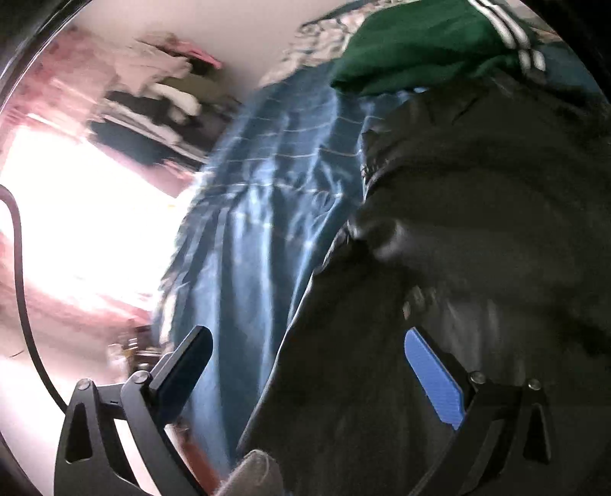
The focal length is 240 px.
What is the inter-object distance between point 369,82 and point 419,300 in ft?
1.011

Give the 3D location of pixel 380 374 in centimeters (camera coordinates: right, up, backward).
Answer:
(5.4, -9.1, -15.8)

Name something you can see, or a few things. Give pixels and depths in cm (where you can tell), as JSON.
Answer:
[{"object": "blue striped bedsheet", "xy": [267, 229], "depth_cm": 32.0}, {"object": "black leather jacket", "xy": [477, 210], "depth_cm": 14.8}, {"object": "black cable", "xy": [19, 267]}]

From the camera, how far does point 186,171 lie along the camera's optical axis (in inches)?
49.84

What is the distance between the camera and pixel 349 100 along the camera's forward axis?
0.314 metres

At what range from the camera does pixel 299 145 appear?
35.3 cm

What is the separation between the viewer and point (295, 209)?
29.7 cm

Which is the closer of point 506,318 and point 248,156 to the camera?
point 506,318

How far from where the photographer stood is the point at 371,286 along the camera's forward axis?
189 mm

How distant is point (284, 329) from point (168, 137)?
1.384 m

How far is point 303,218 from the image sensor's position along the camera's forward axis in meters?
0.281

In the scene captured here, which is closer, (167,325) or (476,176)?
(476,176)

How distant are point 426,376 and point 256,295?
24.6cm

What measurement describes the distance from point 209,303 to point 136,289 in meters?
1.738

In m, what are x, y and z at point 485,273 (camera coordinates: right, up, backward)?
(0.126, -0.012, -0.133)

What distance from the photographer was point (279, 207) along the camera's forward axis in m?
0.321

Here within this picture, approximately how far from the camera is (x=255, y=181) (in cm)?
40.1

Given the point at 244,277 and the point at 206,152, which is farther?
the point at 206,152
